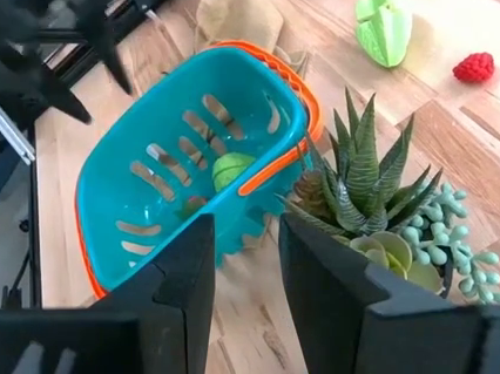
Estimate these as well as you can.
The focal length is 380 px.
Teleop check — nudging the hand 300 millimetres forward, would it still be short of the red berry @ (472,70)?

no

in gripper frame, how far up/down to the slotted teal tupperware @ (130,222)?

144 millimetres down

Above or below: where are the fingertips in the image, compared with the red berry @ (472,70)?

below

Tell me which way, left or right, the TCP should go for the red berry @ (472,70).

right

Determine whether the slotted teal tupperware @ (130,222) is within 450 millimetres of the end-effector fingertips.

yes

